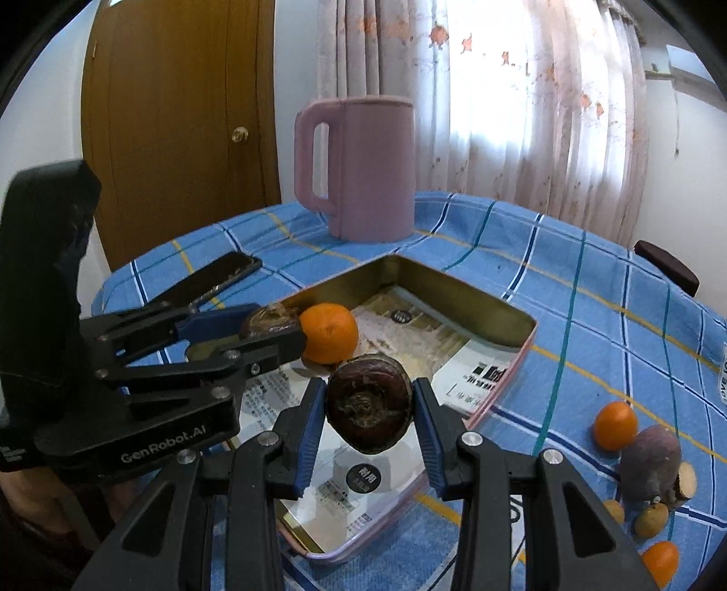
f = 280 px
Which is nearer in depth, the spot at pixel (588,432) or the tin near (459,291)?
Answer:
The spot at pixel (588,432).
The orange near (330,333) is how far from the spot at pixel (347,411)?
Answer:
84 mm.
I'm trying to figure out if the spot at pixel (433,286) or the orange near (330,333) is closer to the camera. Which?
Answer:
The orange near (330,333).
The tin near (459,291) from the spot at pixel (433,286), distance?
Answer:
27 mm.
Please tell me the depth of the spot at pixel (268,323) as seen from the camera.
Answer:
150 mm.
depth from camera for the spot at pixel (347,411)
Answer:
106 mm.
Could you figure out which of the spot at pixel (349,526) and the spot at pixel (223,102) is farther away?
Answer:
The spot at pixel (223,102).
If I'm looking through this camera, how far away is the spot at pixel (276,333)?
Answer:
134 mm.
